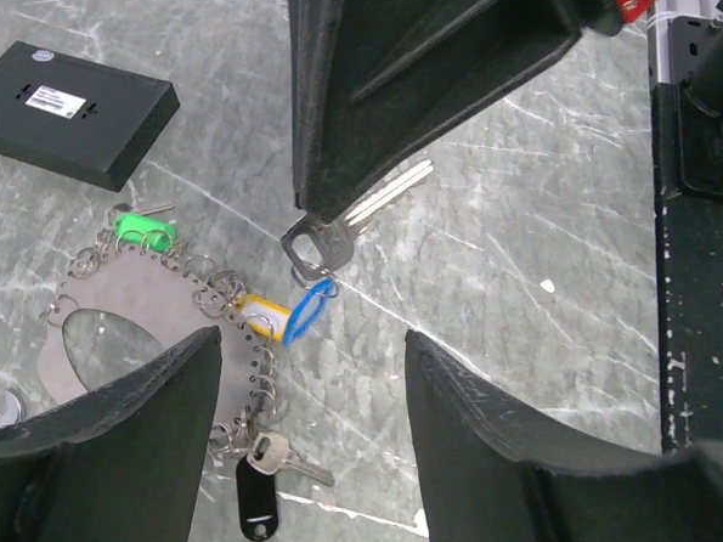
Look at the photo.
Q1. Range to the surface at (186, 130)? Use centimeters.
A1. About 42.9 cm

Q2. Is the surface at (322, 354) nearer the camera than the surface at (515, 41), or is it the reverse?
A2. The surface at (515, 41)

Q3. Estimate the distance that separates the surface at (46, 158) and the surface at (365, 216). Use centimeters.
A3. About 34.4 cm

